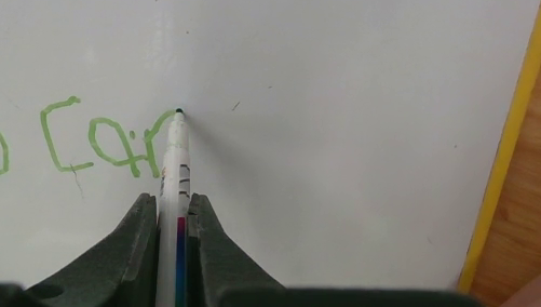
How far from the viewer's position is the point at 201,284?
0.260ft

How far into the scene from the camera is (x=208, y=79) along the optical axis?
7.36 inches

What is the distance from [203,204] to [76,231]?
135 mm

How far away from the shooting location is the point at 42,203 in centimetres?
22.3

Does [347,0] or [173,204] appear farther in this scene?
[347,0]

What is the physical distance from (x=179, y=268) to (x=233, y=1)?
10.1cm

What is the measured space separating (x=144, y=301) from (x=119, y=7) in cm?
12.1

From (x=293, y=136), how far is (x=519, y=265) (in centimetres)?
22.3

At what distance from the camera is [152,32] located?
17.6 centimetres

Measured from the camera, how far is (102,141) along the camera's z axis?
0.667 ft

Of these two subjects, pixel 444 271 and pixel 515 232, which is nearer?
pixel 444 271

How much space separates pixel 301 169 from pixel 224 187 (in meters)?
0.037

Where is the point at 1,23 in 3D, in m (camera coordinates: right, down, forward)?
(-0.110, -0.053, 0.174)

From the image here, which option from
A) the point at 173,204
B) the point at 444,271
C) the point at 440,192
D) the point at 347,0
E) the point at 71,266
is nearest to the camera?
the point at 71,266

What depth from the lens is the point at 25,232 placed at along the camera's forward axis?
0.234 meters

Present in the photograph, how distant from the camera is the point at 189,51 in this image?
180 millimetres

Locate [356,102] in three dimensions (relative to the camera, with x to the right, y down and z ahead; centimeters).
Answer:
(3.3, -2.0, 19.2)

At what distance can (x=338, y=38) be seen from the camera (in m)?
0.177

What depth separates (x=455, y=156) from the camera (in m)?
0.204

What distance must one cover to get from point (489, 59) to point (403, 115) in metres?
0.035

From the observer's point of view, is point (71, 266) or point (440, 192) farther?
point (440, 192)

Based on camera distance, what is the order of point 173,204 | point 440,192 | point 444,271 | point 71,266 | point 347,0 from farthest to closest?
point 444,271 > point 440,192 > point 347,0 > point 173,204 > point 71,266

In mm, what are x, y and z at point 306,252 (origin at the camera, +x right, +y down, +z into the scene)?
(16, 49, 237)
